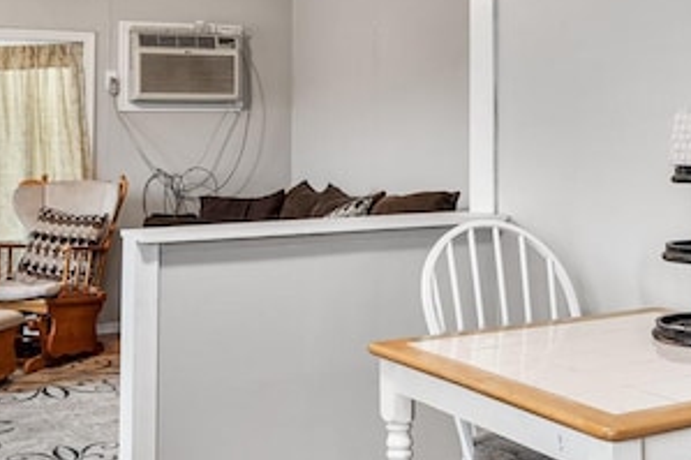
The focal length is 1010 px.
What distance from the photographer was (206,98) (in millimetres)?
6863

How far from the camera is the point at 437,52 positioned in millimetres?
5102

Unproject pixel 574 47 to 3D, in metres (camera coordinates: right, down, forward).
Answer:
(0.74, -0.59, 3.20)

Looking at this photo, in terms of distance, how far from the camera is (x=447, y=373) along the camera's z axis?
2.12m

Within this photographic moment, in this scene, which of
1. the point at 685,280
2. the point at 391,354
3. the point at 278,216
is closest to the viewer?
the point at 391,354

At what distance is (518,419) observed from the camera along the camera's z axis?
1.93m

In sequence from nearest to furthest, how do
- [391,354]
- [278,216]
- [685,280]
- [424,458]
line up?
[391,354] → [685,280] → [424,458] → [278,216]

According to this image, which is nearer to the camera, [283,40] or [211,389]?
[211,389]

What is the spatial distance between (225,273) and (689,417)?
178 centimetres

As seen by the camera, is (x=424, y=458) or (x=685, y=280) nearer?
(x=685, y=280)

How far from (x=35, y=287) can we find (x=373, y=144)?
208 centimetres

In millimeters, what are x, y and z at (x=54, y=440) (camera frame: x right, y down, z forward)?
(-1243, 905, 4557)

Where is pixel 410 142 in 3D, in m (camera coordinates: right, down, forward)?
(0.35, -0.47, 5.39)

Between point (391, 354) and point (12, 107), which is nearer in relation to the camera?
point (391, 354)

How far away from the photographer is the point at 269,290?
3.28 metres

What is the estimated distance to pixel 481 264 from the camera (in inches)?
138

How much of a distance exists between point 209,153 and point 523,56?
154 inches

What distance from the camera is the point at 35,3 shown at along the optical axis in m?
6.54

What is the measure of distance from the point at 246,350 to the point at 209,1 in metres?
4.19

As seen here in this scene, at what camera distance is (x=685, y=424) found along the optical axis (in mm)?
1731

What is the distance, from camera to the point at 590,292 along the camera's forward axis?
318 cm

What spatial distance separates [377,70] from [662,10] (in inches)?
120

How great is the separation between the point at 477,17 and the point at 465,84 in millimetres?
1211
